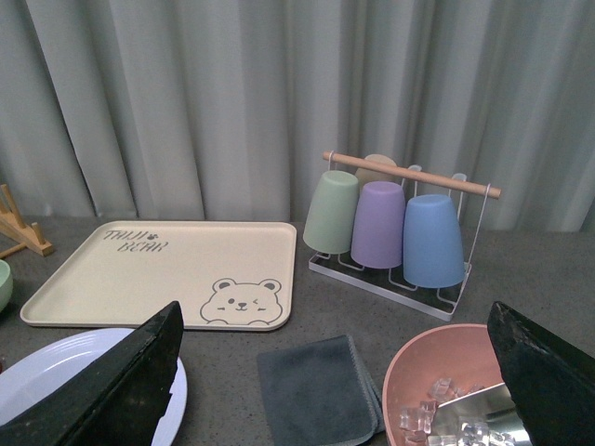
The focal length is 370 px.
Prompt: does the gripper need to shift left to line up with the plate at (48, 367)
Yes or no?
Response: Yes.

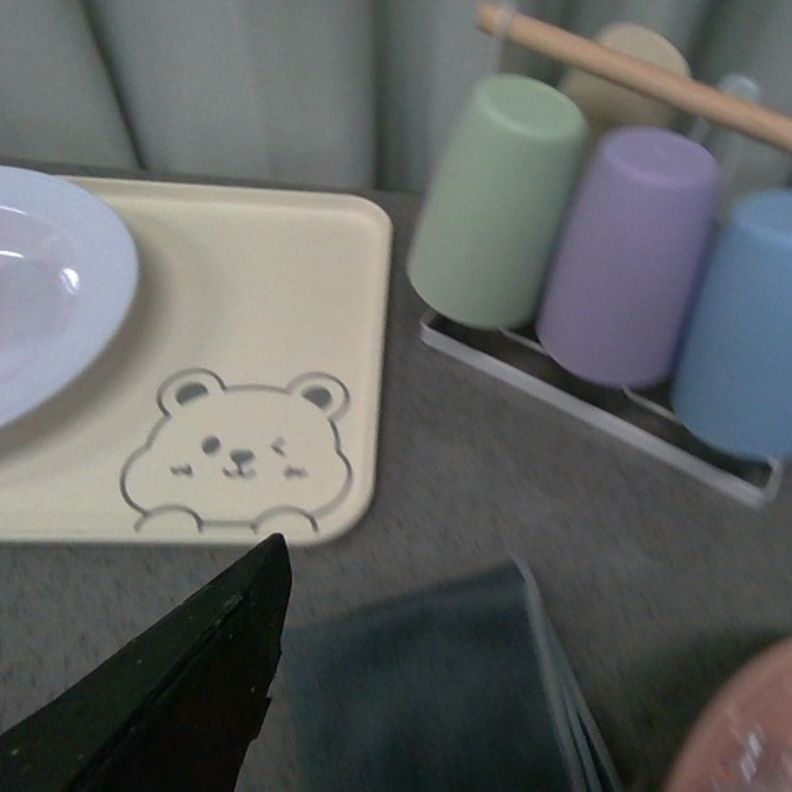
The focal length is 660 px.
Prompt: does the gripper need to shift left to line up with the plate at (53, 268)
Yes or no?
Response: Yes.

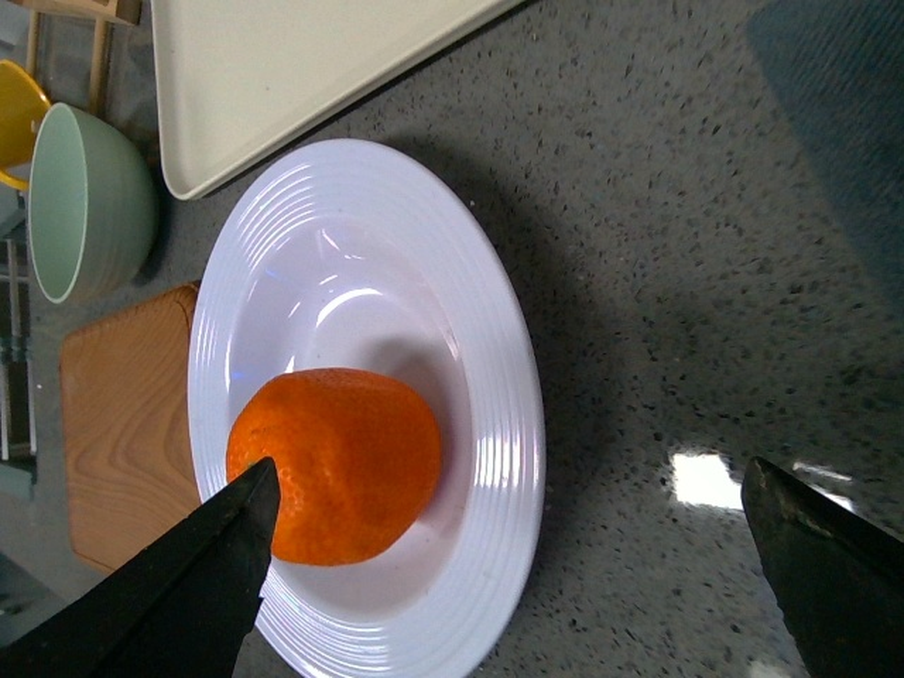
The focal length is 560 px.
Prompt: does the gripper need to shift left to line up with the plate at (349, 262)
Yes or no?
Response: Yes.

